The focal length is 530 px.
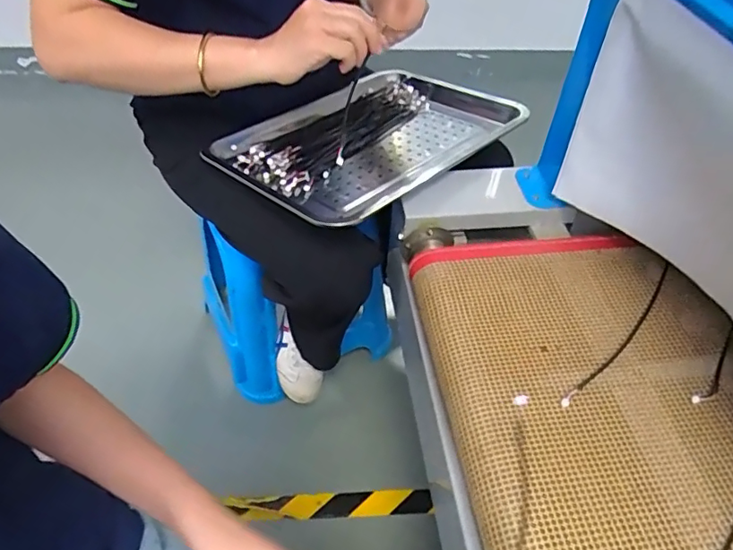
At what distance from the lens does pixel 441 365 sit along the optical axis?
0.523 metres

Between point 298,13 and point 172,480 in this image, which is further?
point 298,13

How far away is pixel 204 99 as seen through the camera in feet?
2.655

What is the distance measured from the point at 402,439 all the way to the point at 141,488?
735 mm

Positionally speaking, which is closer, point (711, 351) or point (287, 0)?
point (711, 351)

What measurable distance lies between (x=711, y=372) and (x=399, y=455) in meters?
0.670

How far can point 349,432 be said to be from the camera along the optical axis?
1118mm

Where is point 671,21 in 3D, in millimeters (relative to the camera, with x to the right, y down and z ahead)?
(243, -202, 421)

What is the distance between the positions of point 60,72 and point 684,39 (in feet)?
2.022

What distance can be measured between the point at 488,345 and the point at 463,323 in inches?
1.30

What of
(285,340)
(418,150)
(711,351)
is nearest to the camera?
(711,351)

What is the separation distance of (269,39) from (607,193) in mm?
405

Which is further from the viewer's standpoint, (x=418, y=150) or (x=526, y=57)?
(x=526, y=57)

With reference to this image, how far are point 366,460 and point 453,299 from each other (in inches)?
25.78

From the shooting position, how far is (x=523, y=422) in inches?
18.53

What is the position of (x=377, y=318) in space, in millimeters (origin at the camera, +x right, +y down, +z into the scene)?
(25, 97, 1183)

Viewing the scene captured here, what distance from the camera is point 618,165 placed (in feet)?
1.814

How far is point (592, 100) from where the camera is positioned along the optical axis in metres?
0.542

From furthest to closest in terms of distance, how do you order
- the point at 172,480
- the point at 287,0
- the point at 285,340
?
the point at 285,340 → the point at 287,0 → the point at 172,480

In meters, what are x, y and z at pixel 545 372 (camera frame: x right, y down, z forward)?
(0.169, 0.092, 0.499)

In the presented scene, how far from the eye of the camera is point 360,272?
673mm

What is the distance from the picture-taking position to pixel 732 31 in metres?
0.366

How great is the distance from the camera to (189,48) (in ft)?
1.886
